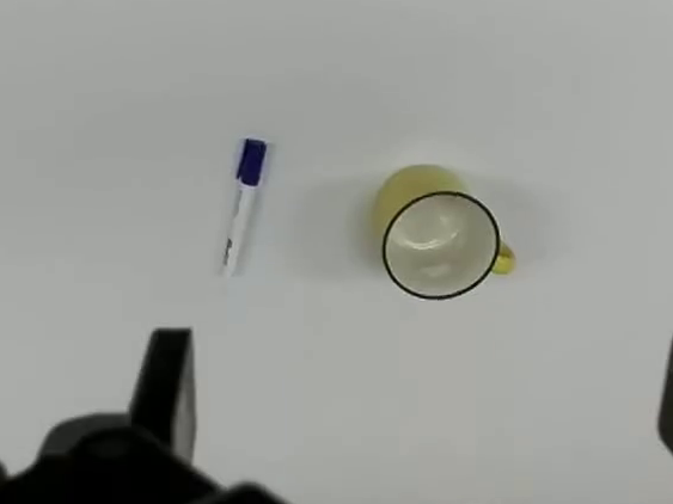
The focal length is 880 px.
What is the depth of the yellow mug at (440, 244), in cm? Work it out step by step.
True span ≈ 11.7 cm
Opposite edges: (403, 169), (464, 292)
Span in pixels = √((464 - 403)² + (292 - 169)²) = 137 px
Depth = focal length × true span / span in pixels = 880 × 11.7 / 137 = 75.2 cm
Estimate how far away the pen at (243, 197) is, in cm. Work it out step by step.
True span ≈ 13.1 cm
Opposite edges: (228, 277), (255, 140)
Span in pixels = √((255 - 228)² + (277 - 140)²) = 140 px
Depth = focal length × true span / span in pixels = 880 × 13.1 / 140 = 82.3 cm
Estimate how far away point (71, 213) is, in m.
0.79
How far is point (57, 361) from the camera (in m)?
0.86
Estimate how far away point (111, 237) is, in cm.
79.9
